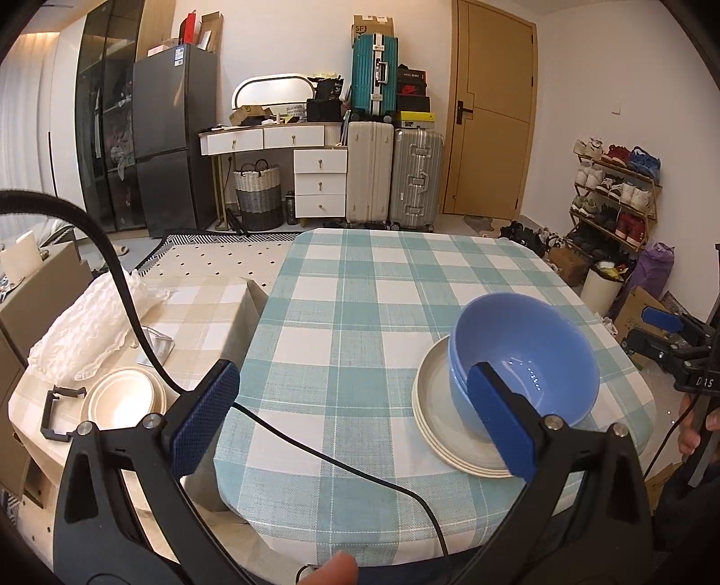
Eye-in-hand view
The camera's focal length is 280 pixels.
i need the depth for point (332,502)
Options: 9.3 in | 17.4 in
9.3 in
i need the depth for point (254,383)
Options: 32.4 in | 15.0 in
15.0 in
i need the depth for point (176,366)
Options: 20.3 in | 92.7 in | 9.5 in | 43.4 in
20.3 in
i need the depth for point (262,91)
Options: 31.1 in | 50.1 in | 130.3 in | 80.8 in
80.8 in
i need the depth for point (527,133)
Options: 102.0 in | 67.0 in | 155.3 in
102.0 in
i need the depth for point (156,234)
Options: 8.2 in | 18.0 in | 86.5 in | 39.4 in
86.5 in
